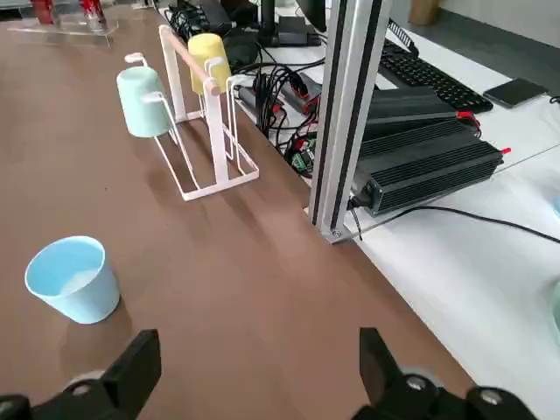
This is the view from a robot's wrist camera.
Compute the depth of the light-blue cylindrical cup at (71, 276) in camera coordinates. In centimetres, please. 39.4 cm
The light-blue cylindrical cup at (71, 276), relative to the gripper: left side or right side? Left
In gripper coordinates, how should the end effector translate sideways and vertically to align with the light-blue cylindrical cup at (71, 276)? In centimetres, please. Left: 23.8 cm, then down: 4.8 cm
